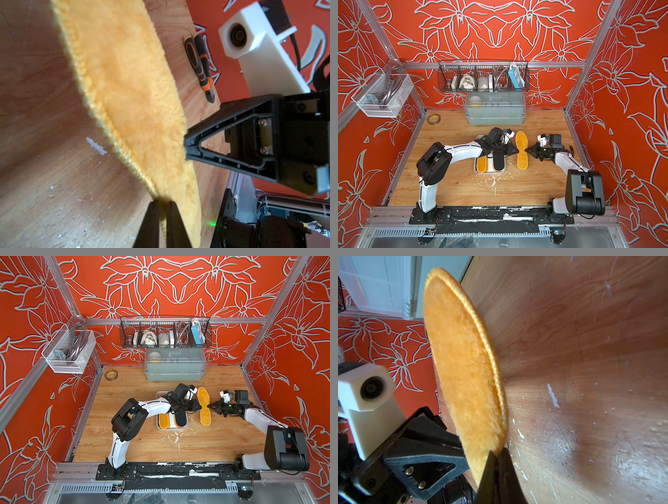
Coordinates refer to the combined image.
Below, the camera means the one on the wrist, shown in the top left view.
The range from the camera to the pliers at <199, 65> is 34.2 centimetres.
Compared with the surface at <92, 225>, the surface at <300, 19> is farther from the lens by 20.3 centimetres.
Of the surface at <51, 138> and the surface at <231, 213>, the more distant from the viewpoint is the surface at <231, 213>.
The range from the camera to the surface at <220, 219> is 35.3 centimetres.
